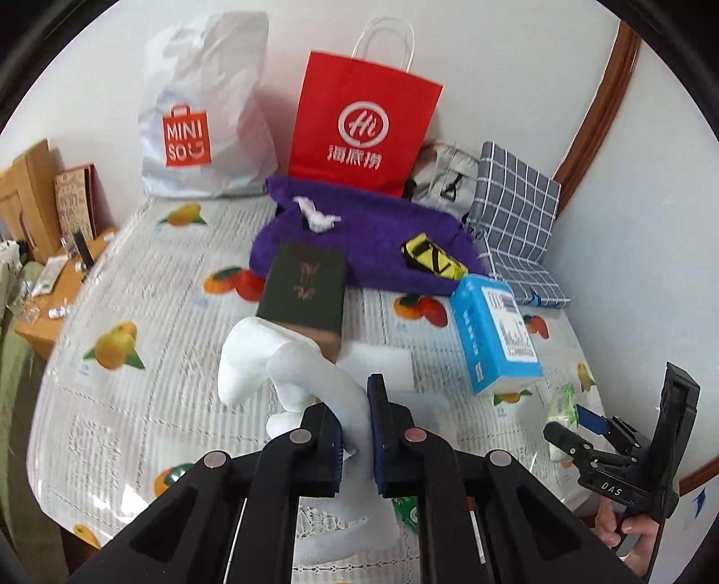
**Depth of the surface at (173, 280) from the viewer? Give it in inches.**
11.6

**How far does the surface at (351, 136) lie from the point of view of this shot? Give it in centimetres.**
40.6

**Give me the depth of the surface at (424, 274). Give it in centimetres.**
36.6

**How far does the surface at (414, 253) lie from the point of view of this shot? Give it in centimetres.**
41.4

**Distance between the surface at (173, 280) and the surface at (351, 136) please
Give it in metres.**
0.362

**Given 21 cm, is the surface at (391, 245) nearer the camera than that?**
no

